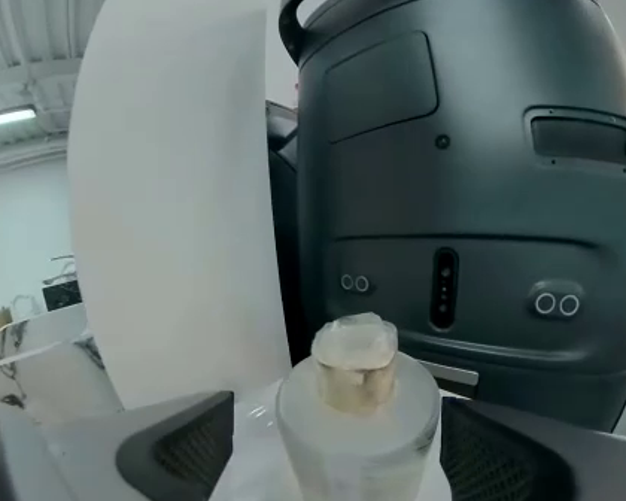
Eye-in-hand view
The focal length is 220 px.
Operator: From the camera, how far is the spot at (x=201, y=343)? Answer in centimeters.
Robot: 26.3 cm
Operator: Distance from the spot at (x=289, y=398) to the big dark appliance at (x=471, y=200)? Answer in centimeters.
Robot: 23.7 cm
Operator: Which sits further from the lens, the spot at (x=397, y=160) or the big dark appliance at (x=471, y=200)?
Robot: The spot at (x=397, y=160)
Operator: depth check: the spot at (x=154, y=227) beyond the spot at (x=289, y=398)?
Robot: Yes
